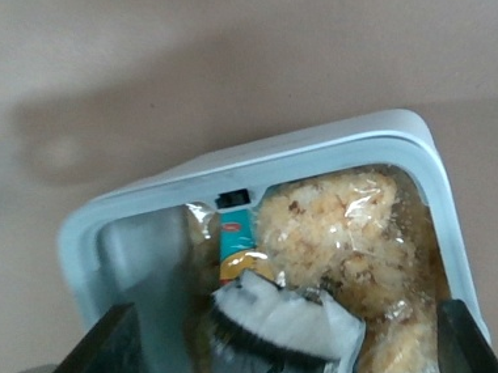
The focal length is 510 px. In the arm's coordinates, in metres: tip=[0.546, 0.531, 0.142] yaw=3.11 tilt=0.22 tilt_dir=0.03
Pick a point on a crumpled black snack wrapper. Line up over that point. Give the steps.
Crumpled black snack wrapper: at (274, 367)
Going straight down, the gripper lands at: (314, 267)
Offset right in the picture ≈ -0.007 m
Offset up in the picture ≈ -0.022 m
Picture right, in the arm's axes = (cos(yaw), sin(yaw)) = (cos(3.11), sin(3.11)) = (-1.000, 0.032)
Picture up, in the arm's axes = (-sin(yaw), cos(yaw)) = (-0.032, -1.000)
Move = offset right × picture right + offset up × picture up = -0.007 × (-1.000, 0.032) + (-0.022) × (-0.032, -1.000) = (0.008, 0.022) m
Target = tip + move = (0.546, 0.531) + (0.008, 0.022) = (0.554, 0.553) m
Length of the move = √(0.008² + 0.022²) = 0.023 m
Lined up to begin with (within 0.02 m)? 0.023 ≥ 0.02, so no
